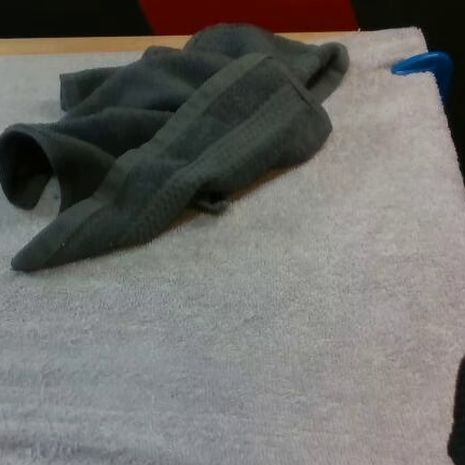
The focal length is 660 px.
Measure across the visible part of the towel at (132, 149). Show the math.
Real size: about 32.3 cm
Opposite edges: (4, 190), (338, 84)
Apparent size = sqrt((338 - 4)^2 + (190 - 84)^2) = 350 px
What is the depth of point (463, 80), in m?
0.97
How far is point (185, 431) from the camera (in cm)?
39.3
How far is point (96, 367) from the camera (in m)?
0.43
